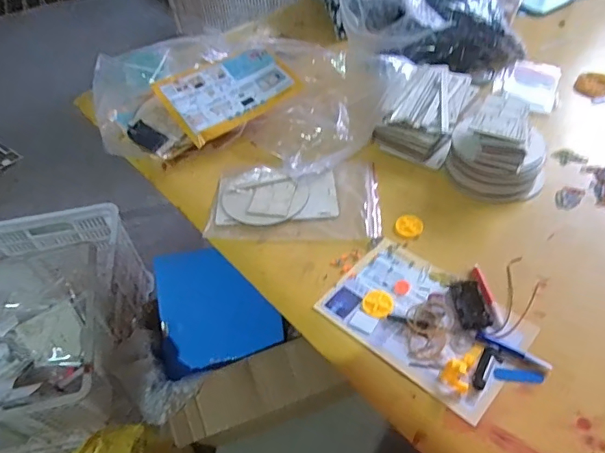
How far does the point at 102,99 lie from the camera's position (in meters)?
0.870

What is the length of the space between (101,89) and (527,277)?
795 mm

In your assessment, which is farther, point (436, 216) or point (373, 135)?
point (373, 135)

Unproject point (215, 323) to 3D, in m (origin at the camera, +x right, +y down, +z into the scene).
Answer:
(-0.197, 0.221, 1.034)

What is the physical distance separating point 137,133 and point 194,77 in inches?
5.41

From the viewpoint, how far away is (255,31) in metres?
1.044

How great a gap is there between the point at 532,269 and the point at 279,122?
430mm

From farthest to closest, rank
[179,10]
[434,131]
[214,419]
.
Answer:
1. [179,10]
2. [214,419]
3. [434,131]

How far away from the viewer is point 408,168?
680 millimetres

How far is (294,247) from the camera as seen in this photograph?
23.42 inches

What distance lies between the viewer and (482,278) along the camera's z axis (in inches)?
20.78

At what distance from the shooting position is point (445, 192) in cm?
63.7

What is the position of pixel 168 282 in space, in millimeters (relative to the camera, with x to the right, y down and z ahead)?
(-291, 124, 995)

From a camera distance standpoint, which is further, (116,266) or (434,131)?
(116,266)

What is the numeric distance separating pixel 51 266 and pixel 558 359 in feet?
3.190

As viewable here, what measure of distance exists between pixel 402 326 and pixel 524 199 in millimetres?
267

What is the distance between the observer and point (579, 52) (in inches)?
34.31

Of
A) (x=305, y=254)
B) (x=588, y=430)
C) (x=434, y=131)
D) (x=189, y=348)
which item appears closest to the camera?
(x=588, y=430)

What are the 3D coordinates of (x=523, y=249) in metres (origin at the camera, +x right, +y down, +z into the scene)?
(0.274, 0.029, 0.560)

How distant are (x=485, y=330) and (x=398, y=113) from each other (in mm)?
361

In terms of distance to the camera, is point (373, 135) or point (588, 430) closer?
point (588, 430)

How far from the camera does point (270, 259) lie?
1.920ft

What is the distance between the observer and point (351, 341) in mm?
498
